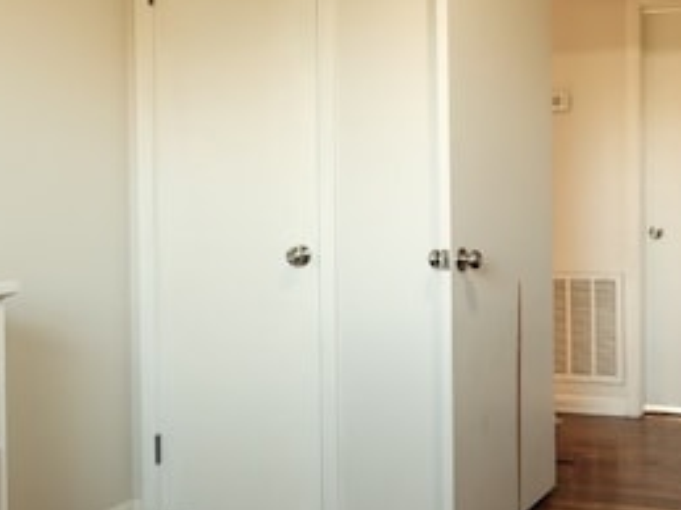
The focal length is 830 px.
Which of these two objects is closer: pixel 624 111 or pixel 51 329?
pixel 51 329

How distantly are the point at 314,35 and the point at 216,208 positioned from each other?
0.63 m

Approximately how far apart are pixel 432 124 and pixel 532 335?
836mm

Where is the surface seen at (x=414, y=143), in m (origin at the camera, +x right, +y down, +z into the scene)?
(0.22, -0.33, 2.39)

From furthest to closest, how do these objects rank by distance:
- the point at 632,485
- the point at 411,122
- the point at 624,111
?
the point at 624,111 > the point at 632,485 > the point at 411,122

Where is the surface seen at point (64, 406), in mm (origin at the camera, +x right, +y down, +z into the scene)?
(-793, 442, 2629)

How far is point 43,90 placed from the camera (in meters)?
2.54

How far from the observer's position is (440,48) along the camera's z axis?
7.24 feet

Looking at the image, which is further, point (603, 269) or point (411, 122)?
point (603, 269)

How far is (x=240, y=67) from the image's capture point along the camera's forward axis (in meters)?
2.64

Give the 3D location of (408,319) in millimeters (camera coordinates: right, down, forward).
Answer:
(212, 186, 2431)

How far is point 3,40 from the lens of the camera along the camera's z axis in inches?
95.1

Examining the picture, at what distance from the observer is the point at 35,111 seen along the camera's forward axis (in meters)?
2.51

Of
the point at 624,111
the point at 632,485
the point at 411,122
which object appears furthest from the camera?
the point at 624,111

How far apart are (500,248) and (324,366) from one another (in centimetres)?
65

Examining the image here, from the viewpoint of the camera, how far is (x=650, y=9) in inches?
147

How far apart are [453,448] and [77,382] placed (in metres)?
1.17

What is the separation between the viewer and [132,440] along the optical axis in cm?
289

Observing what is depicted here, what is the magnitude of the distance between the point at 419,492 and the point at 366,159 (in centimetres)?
100

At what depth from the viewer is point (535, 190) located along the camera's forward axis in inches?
107

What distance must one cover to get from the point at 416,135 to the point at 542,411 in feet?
3.65

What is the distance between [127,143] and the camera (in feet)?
9.29

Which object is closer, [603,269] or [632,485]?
[632,485]
